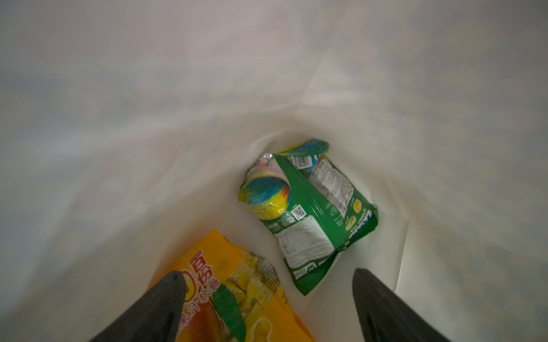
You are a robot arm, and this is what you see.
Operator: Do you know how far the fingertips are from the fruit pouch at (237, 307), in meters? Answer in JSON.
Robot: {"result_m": 0.126}
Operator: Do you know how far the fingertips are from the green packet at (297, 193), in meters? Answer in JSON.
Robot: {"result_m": 0.123}
